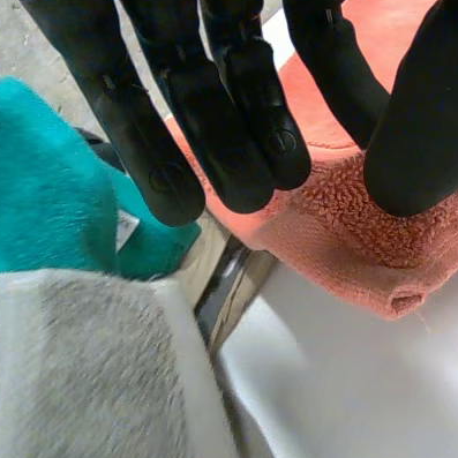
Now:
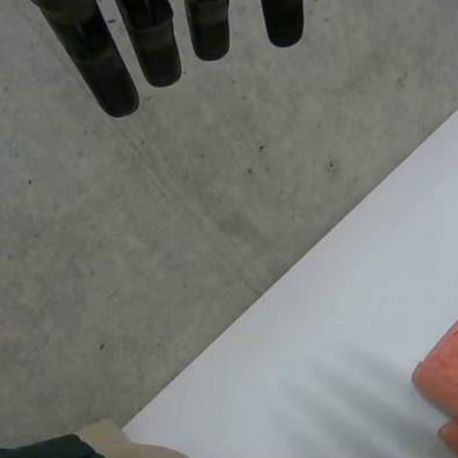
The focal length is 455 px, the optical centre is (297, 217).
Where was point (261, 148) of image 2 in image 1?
out of view
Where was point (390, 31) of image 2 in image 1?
out of view
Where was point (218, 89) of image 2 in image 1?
out of view
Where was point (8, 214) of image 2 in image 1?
out of view
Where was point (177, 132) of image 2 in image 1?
out of view
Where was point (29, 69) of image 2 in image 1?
out of view
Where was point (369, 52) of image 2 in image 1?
out of view
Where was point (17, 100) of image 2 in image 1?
out of view
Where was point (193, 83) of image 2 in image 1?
out of view
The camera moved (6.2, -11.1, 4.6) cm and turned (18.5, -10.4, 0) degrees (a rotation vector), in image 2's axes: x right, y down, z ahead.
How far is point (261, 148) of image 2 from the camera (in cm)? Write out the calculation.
Same point in image 1: out of view, so can't triangulate
Estimated depth ≈ 68.1 cm
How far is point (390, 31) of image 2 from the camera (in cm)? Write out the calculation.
Same point in image 1: out of view, so can't triangulate
Estimated depth ≈ 77.5 cm
